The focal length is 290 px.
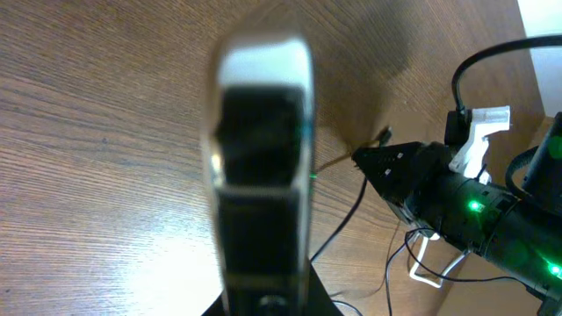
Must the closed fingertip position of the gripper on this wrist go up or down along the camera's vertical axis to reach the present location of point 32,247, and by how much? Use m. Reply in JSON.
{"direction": "down", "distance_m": 0.024}

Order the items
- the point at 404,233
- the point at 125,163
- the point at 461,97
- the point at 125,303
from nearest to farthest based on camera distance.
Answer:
the point at 125,163
the point at 125,303
the point at 461,97
the point at 404,233

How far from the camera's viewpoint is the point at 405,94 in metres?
0.37

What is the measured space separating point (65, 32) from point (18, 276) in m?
0.16

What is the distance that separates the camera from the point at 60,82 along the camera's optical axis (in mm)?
165

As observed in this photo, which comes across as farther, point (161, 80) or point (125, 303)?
point (125, 303)

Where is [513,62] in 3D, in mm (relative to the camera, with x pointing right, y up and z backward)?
(435, 181, -530)

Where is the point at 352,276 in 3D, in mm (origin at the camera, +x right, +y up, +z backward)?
(111, -184, -446)

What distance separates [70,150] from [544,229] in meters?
0.32

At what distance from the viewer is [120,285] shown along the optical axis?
0.23 metres

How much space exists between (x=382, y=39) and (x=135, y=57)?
248mm

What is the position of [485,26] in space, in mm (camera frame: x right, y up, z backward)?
(308, 200, -427)

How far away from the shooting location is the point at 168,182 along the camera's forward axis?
0.734 feet

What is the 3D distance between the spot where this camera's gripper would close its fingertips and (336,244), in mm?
316

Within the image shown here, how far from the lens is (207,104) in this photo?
222 millimetres

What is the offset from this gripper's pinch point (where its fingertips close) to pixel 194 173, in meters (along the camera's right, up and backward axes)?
(-0.071, 0.022, -0.139)

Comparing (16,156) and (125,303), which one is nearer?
(16,156)

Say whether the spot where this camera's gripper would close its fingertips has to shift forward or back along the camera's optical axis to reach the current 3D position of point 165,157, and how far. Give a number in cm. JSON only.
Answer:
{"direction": "forward", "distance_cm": 12.1}

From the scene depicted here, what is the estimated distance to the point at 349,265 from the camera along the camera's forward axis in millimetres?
430

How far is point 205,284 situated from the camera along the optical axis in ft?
0.92

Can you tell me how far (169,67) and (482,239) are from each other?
26.9 centimetres

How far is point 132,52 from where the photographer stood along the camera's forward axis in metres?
0.18

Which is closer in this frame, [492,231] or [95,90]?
[95,90]

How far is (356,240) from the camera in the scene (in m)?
0.41

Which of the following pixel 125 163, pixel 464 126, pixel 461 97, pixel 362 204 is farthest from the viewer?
pixel 461 97

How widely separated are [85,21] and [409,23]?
316 millimetres

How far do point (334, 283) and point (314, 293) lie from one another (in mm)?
394
